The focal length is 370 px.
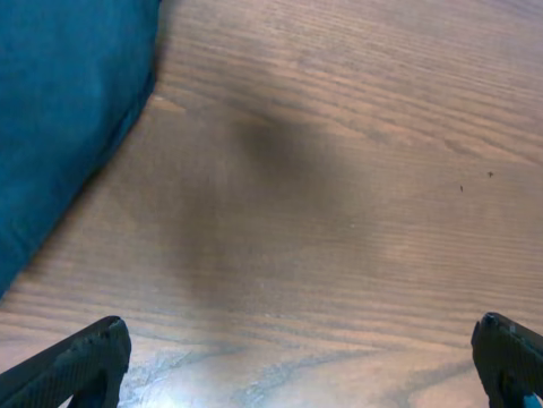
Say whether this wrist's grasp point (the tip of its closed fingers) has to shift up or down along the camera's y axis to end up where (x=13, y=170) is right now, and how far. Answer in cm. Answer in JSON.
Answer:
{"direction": "up", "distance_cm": 5.2}

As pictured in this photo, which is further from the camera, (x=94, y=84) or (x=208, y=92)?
(x=208, y=92)

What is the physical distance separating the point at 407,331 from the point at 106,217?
0.250 meters

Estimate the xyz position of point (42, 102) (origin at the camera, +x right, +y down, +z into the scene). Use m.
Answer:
(-0.133, -0.059, 0.224)

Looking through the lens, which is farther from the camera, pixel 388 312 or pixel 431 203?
pixel 431 203

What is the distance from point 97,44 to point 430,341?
1.063 ft

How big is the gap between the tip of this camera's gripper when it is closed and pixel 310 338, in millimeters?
196

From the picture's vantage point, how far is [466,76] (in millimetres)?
365

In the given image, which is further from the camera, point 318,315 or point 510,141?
point 510,141

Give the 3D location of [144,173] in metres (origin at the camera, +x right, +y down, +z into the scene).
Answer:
(-0.098, -0.023, 0.294)

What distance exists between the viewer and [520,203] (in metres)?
0.334

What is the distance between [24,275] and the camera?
0.264 metres

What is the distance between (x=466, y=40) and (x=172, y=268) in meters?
0.375

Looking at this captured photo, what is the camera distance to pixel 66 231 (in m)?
0.275

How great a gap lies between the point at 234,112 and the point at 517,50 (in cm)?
32.7

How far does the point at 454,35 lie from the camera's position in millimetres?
378

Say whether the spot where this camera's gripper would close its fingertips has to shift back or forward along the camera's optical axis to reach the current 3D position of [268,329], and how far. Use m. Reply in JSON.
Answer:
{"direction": "forward", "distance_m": 0.180}

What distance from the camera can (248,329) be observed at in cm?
27.3

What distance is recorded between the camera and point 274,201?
0.303 metres

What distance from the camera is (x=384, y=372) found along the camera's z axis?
27.8 centimetres

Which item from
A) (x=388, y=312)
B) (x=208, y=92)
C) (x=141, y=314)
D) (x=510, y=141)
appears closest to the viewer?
(x=141, y=314)

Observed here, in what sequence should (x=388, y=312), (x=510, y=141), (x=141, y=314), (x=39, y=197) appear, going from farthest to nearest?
1. (x=510, y=141)
2. (x=388, y=312)
3. (x=141, y=314)
4. (x=39, y=197)

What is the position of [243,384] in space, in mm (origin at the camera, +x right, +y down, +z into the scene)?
(-19, 129, 263)

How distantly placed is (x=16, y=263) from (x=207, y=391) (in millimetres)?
144

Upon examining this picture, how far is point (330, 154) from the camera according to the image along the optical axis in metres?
0.321

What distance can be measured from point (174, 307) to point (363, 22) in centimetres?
32.0

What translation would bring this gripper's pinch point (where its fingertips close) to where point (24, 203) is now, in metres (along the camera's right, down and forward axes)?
(-0.142, -0.034, 0.117)
